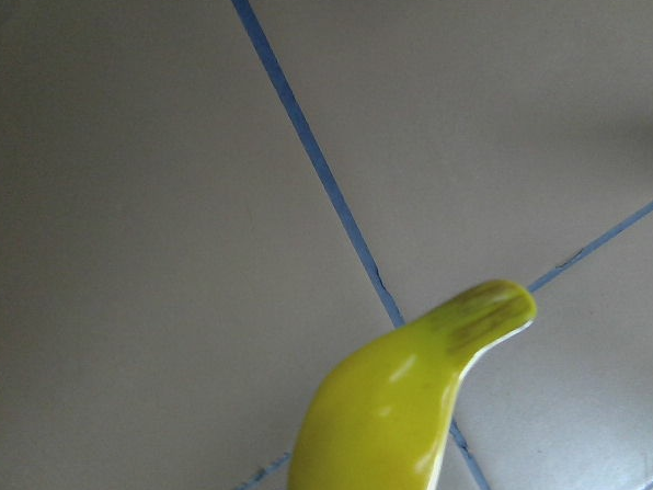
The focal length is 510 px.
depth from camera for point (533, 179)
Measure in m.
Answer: around 0.450 m
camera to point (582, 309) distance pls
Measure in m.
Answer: around 0.523 m
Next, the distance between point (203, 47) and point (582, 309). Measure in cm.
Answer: around 43.7 cm
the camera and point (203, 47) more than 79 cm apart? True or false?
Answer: false
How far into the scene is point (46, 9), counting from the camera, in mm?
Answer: around 293 mm
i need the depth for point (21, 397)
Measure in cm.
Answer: around 35.6 cm
